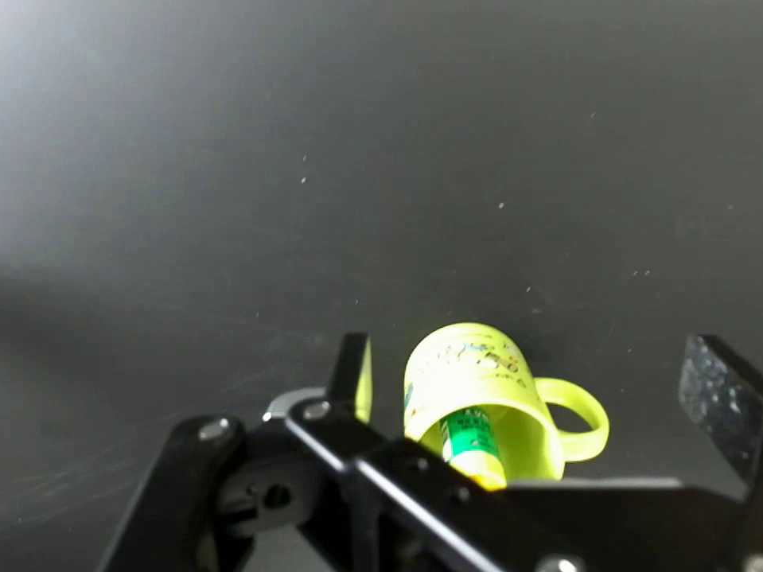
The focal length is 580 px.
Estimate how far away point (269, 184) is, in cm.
35.2
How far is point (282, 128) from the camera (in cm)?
34.1
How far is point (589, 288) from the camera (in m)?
0.38
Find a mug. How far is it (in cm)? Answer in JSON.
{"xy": [465, 371], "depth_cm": 31.5}
